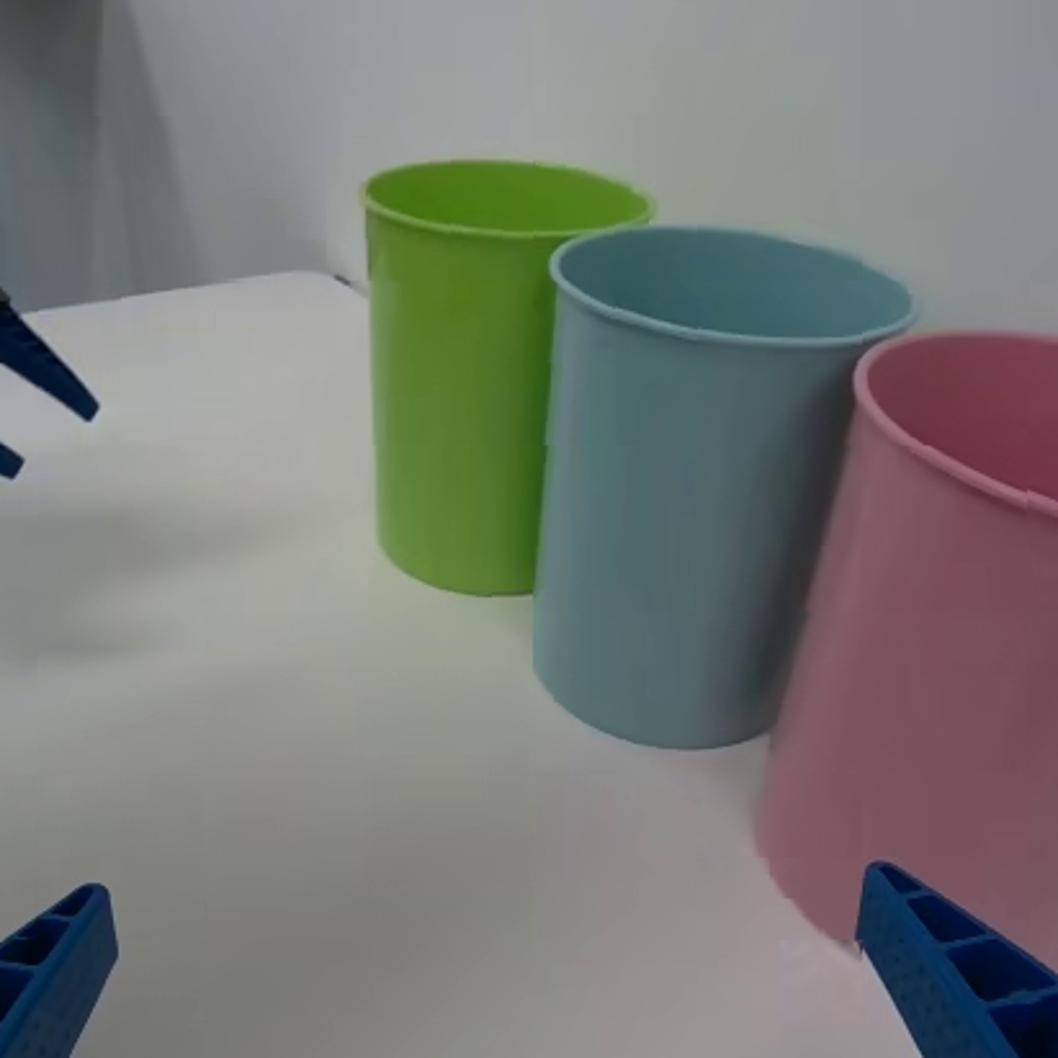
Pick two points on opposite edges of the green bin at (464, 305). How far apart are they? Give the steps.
Actual size ~ 26.0 cm
Edge pixels: (393, 561), (519, 163)
Size in the image = sqrt((519 - 393)**2 + (561 - 163)**2) = 417 px
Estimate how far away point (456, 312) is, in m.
0.521
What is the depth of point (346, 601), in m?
0.613
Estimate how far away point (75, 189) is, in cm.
187.3
